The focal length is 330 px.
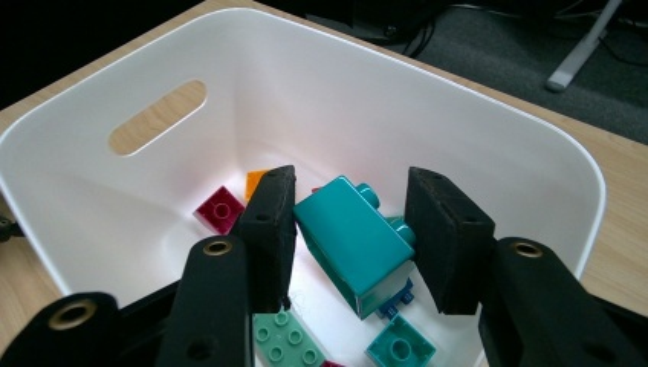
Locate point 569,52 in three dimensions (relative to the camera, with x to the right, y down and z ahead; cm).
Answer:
(110.2, -58.7, 146.7)

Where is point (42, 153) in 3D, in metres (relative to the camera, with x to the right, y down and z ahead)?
(-0.164, -0.018, 0.193)

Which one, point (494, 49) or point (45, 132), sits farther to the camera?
point (494, 49)

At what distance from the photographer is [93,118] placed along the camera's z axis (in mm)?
213

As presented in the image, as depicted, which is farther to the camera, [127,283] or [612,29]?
[612,29]

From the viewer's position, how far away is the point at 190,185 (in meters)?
0.30

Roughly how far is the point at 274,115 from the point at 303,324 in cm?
17.7

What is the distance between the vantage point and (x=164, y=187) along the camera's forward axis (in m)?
0.28

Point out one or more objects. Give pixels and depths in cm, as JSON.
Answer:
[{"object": "green plate", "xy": [288, 335], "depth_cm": 22.6}, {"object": "teal brick", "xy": [352, 242], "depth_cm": 9.4}]

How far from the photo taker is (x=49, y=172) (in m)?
0.20

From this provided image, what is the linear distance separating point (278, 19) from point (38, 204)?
0.584 ft

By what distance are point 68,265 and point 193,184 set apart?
16.7cm

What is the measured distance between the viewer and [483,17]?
168.6 cm

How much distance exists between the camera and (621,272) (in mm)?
252

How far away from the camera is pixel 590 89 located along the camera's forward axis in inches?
52.25

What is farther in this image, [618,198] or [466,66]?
[466,66]

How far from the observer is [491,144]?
17.5 centimetres

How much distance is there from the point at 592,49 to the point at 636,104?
1.000 feet
